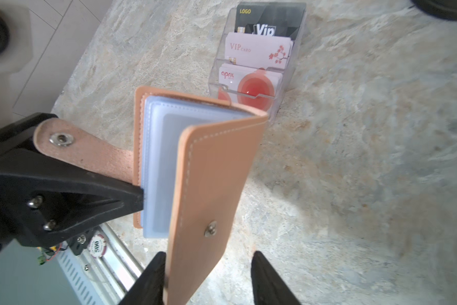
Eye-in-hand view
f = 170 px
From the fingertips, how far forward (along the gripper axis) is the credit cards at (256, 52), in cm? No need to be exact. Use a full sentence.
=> Along where the gripper points, the separation between its tips and the credit cards at (256, 52) is 21 cm.
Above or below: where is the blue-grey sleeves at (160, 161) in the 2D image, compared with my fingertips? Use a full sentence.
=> The blue-grey sleeves at (160, 161) appears above the fingertips in the 2D image.
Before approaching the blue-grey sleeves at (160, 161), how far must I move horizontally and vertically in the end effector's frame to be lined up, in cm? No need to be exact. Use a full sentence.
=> Aligning the claw with the blue-grey sleeves at (160, 161) in the tool frame takes 3 cm to the left and 4 cm up.
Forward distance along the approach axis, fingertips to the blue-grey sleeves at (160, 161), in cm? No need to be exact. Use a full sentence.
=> In the gripper's forward direction, the gap from the tips to the blue-grey sleeves at (160, 161) measures 3 cm.
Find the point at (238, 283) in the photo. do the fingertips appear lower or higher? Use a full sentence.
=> The fingertips are higher in the photo.
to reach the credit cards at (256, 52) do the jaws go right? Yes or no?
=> yes
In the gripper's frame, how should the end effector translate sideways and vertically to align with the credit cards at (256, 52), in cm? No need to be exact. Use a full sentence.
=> The alignment correction needed for the credit cards at (256, 52) in the gripper's own frame is 6 cm to the right and 11 cm up.
